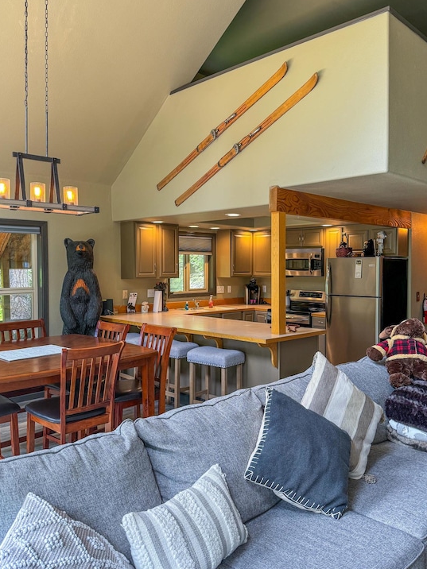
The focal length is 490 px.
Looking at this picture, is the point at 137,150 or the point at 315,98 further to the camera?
the point at 137,150

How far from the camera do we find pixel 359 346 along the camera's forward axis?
5.68 metres

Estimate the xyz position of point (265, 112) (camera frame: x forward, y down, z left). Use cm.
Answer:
(442, -156, -47)

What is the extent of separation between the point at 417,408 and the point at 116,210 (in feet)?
14.7

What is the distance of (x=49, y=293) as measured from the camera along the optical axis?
5536 millimetres

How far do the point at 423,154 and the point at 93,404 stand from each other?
3.26 meters

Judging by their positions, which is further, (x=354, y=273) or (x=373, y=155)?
(x=354, y=273)

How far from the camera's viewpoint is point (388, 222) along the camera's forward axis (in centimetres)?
568

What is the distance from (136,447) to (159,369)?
232 cm

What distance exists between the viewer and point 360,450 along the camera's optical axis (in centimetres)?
228

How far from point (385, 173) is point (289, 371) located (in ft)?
6.43

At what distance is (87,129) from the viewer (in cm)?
513

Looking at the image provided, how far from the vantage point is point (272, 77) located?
433 cm

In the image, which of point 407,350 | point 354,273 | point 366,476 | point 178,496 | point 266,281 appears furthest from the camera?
point 266,281

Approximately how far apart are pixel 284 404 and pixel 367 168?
2274 mm

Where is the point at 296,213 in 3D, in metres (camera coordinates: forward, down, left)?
(4.43, -0.65, -0.75)

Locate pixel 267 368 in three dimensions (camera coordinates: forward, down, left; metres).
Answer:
(4.54, 0.78, -0.50)

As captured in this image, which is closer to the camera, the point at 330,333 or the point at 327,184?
the point at 327,184

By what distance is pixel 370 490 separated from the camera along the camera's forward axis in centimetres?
212

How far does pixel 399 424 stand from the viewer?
8.86 ft

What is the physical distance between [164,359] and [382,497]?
82.0 inches

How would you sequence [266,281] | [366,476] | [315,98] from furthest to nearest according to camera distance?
[266,281], [315,98], [366,476]

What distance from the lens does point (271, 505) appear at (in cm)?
202
